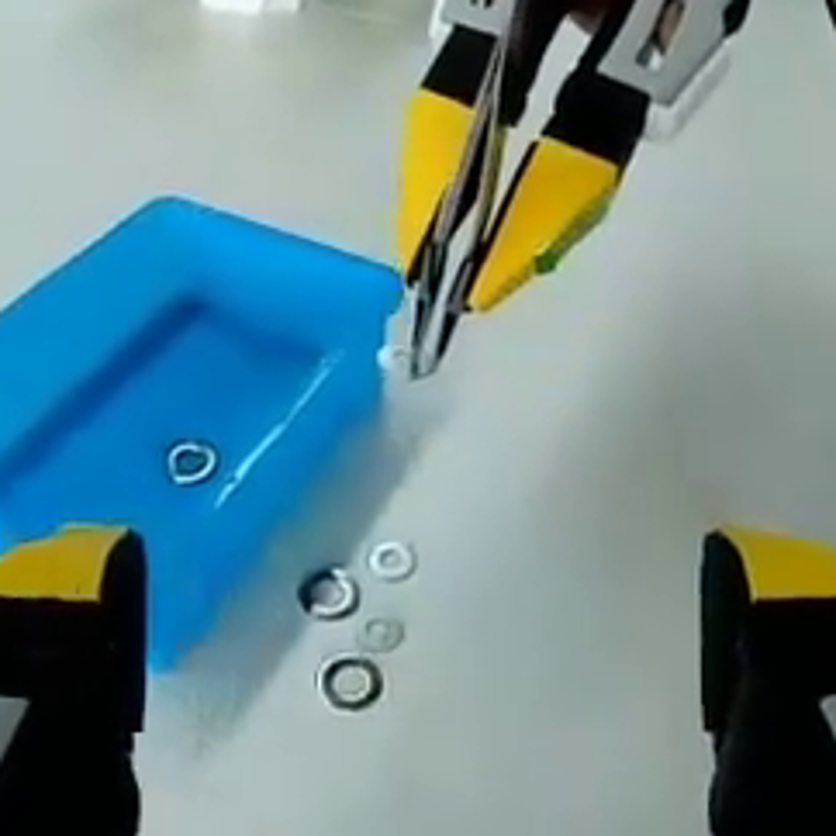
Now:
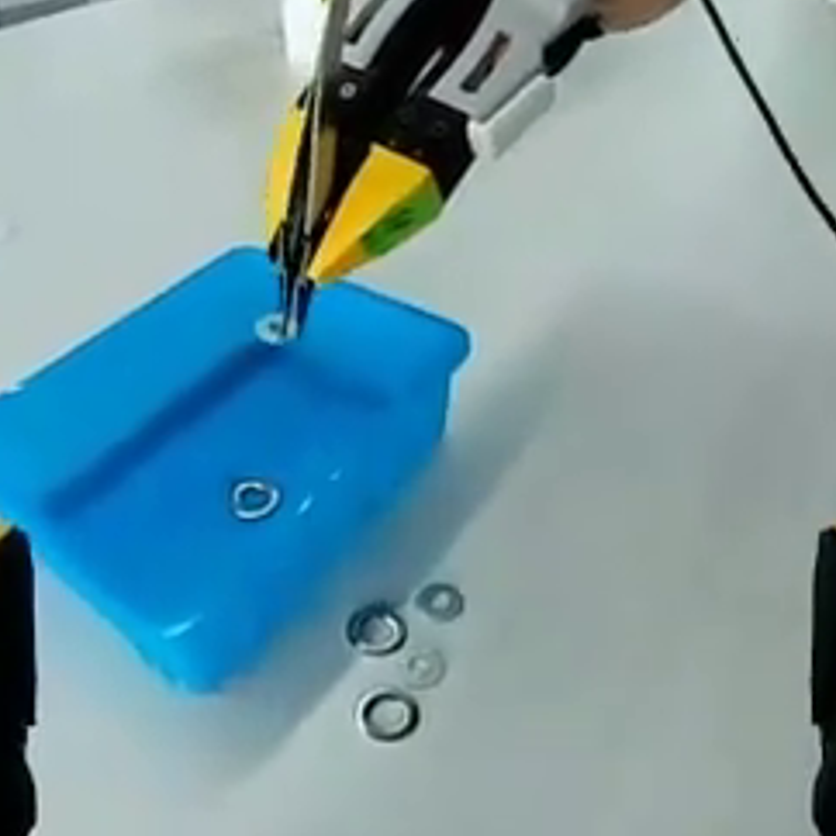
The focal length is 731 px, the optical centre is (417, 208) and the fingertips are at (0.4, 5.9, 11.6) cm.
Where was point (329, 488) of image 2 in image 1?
[268, 447]
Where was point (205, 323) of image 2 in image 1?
[130, 279]
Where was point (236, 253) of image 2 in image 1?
[159, 203]
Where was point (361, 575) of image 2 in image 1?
[308, 536]
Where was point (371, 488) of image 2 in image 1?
[311, 445]
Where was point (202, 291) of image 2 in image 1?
[125, 246]
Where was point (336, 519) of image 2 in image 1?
[278, 479]
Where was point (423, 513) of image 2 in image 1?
[367, 467]
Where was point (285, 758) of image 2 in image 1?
[246, 731]
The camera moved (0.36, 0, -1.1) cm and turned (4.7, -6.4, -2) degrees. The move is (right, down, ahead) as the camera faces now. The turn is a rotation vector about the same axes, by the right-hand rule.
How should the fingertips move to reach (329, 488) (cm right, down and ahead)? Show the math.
Match in image 1: (268, 447)
Lens distortion: too large to triangulate
Depth ≈ 21.6 cm
Right of the camera ≈ -2.8 cm
Down from the camera ≈ 8.8 cm
Offset = (right, down, depth) − fingertips = (-2.8, 8.8, 21.6) − (0.4, 5.9, 11.6) = (-3.2, 2.9, 10.0) cm
Would closing now pinch that exact spot? no
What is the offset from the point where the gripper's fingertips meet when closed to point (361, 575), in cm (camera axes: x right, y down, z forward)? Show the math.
Match in image 1: (308, 536)
Lens distortion: too large to triangulate
Depth ≈ 23.4 cm
Right of the camera ≈ -2.0 cm
Down from the camera ≈ 12.9 cm
Offset = (right, down, depth) − fingertips = (-2.0, 12.9, 23.4) − (0.4, 5.9, 11.6) = (-2.4, 7.0, 11.8) cm
Would closing now pinch that exact spot? no
